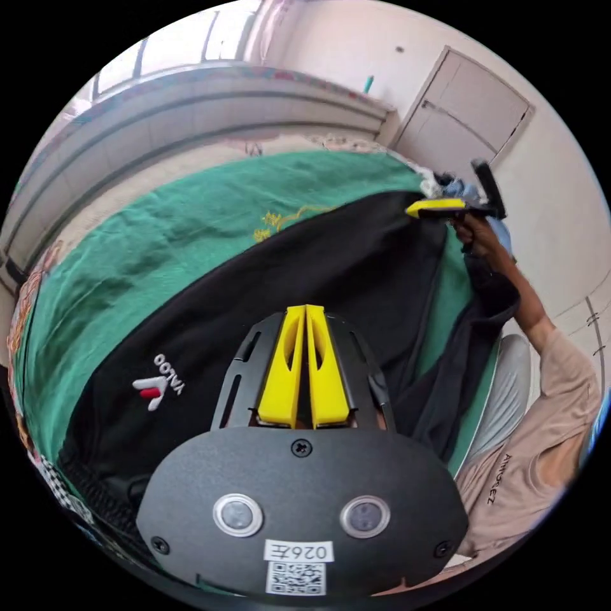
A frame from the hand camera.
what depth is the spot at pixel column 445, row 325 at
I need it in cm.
32.1
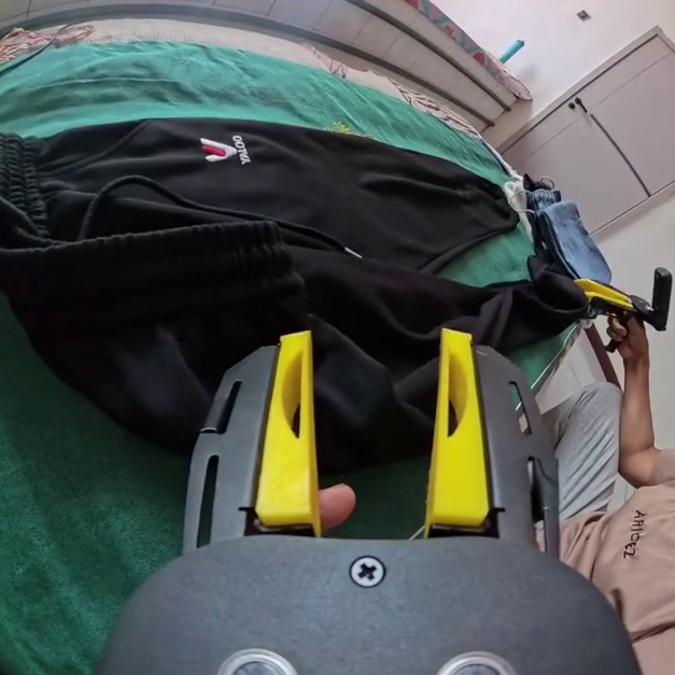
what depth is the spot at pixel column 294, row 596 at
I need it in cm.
4.2
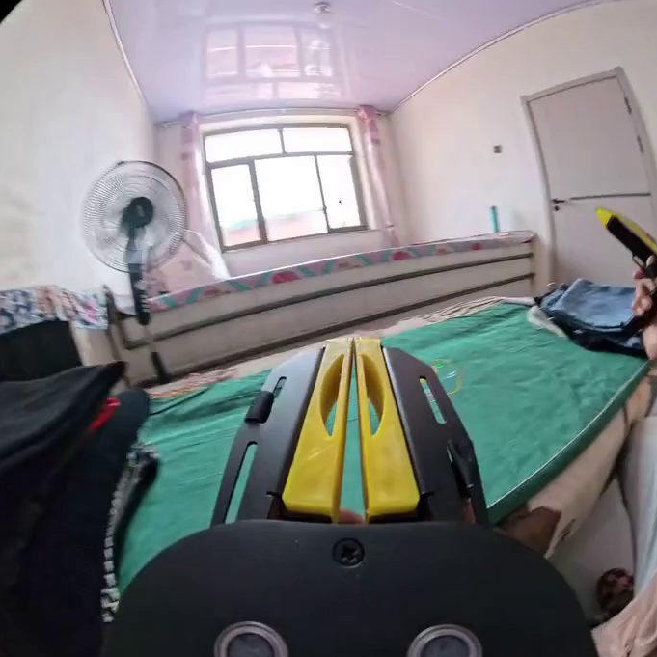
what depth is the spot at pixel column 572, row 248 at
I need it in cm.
223.0
